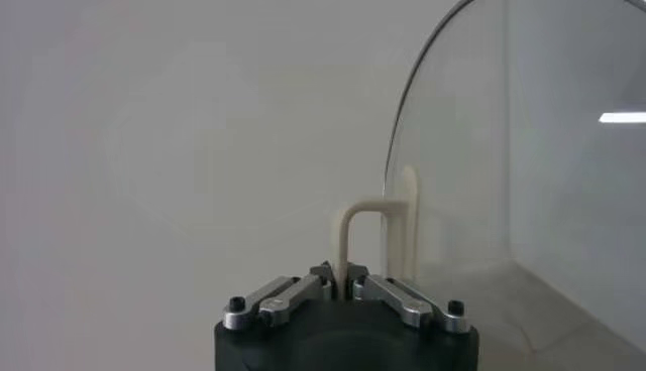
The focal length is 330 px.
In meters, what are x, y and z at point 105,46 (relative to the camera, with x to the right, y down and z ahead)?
(-0.358, -0.229, 0.537)

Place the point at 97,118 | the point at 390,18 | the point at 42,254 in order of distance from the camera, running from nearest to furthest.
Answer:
the point at 390,18
the point at 97,118
the point at 42,254

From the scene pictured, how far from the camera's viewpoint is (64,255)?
616mm

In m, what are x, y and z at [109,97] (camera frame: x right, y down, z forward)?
(-0.363, -0.151, 0.554)

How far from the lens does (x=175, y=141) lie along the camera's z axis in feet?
1.86

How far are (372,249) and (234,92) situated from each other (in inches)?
14.17

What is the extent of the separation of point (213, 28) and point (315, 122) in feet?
0.72

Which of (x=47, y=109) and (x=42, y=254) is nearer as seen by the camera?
(x=47, y=109)

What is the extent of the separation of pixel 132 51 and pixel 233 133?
208 millimetres

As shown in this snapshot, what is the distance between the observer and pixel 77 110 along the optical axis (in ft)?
1.83

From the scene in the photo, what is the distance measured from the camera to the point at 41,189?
1.941 ft

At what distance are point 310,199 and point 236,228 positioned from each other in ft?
0.47

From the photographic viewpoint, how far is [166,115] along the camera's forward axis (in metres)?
0.56

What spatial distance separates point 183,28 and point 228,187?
0.873 ft

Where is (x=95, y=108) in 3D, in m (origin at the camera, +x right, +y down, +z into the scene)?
(-0.390, -0.134, 0.559)

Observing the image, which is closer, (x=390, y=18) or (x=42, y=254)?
(x=390, y=18)

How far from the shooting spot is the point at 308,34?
1.732 ft

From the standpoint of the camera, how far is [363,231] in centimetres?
58.9

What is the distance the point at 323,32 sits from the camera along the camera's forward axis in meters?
0.53

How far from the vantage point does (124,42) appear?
53.5 centimetres

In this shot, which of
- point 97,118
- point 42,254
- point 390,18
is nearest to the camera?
point 390,18

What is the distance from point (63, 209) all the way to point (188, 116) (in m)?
0.30
